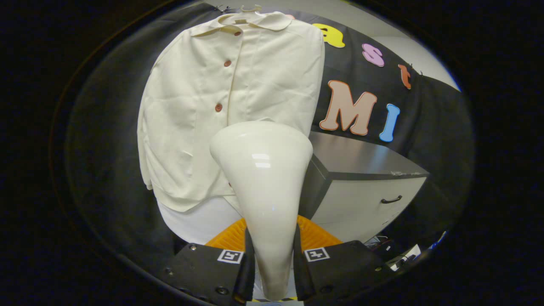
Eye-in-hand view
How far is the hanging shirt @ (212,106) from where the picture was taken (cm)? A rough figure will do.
About 20 cm
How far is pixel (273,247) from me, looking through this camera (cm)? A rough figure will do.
About 8 cm
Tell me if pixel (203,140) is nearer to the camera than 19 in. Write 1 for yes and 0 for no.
1
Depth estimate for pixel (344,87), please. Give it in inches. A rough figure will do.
About 21 in
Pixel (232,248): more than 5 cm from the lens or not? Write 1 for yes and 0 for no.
1
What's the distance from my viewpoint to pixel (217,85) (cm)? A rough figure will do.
About 18 cm
